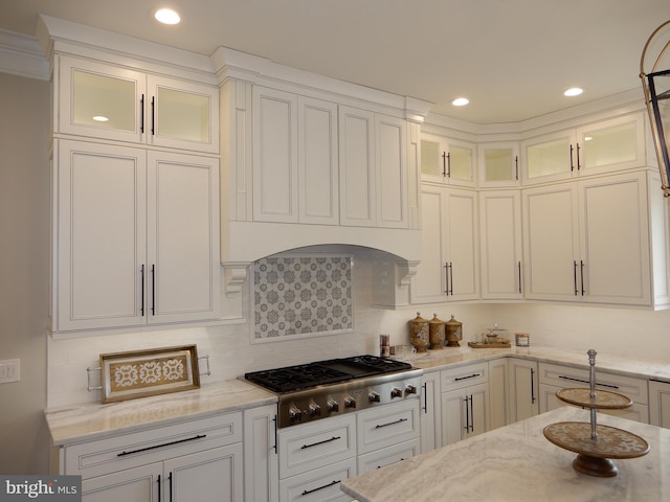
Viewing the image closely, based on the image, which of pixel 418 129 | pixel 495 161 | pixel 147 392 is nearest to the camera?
pixel 147 392

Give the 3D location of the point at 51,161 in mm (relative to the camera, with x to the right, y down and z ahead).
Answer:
(-1483, -469, 2412)

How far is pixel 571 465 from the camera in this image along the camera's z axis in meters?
1.69

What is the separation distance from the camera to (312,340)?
11.1ft

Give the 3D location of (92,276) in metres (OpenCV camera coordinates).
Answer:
(-1.22, 0.13, 2.32)

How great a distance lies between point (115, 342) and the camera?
2598 millimetres

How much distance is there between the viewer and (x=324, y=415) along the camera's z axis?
269 cm

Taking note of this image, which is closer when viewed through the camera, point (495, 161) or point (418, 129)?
point (418, 129)

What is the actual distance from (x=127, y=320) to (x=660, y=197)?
144 inches

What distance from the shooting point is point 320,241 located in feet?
9.77

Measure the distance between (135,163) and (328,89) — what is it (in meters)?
1.33

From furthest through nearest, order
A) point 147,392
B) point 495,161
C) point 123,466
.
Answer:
point 495,161, point 147,392, point 123,466

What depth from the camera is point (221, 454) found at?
2373 mm

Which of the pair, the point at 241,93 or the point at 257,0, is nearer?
the point at 257,0

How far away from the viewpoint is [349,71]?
9.71ft

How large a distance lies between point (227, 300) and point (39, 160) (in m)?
1.27

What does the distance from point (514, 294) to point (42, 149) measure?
3.65 metres

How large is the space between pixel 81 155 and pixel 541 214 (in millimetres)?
3438

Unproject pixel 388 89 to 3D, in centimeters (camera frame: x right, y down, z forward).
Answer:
(38, -115, 328)

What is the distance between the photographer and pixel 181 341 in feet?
9.20

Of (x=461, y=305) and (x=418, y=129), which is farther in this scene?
(x=461, y=305)

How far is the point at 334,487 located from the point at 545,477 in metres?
1.49

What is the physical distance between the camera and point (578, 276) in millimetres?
3645
